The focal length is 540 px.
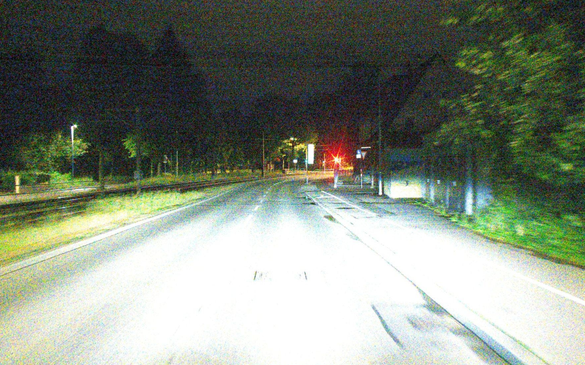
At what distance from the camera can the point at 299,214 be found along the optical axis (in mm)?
18758

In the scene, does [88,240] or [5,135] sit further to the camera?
[5,135]

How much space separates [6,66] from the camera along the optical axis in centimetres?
6054

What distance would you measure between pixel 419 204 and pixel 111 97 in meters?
29.2

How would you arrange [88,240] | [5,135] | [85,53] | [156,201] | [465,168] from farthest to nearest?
[5,135], [85,53], [156,201], [465,168], [88,240]

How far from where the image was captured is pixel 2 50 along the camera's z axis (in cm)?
6157

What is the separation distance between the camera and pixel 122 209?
16197 mm

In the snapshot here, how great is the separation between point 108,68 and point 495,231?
3790 centimetres

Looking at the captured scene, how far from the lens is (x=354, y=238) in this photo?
12495 millimetres

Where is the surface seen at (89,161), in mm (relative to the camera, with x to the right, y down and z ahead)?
(-27100, -2672, 71571)

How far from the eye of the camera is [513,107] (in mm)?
10562

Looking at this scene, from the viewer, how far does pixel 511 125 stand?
460 inches

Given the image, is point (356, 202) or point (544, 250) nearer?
point (544, 250)

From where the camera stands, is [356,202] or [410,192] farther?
[410,192]

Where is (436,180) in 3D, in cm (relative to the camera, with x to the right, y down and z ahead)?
(670, -7, 2491)

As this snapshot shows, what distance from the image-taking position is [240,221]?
16.0 metres

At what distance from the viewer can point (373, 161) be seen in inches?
2265

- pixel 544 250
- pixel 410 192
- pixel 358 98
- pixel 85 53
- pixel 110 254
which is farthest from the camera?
pixel 358 98

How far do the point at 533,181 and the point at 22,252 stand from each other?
34.9 feet

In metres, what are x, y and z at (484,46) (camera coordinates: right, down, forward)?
(4.18, -2.83, 11.61)

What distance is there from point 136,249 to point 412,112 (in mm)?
47089

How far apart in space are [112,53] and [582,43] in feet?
127

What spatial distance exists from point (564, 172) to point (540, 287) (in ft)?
11.4
